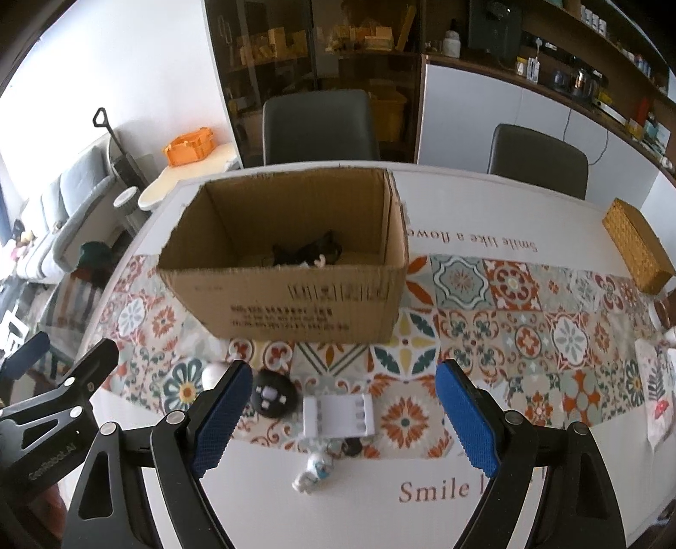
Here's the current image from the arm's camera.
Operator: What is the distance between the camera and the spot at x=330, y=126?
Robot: 79.4 centimetres
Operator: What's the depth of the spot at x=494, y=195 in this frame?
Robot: 49.9 centimetres
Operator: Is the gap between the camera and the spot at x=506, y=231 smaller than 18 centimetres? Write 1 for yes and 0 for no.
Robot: 0
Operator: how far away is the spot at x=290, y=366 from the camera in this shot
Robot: 30.0 centimetres
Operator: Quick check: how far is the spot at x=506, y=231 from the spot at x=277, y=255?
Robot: 41.3 centimetres
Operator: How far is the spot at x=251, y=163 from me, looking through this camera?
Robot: 122.3 centimetres
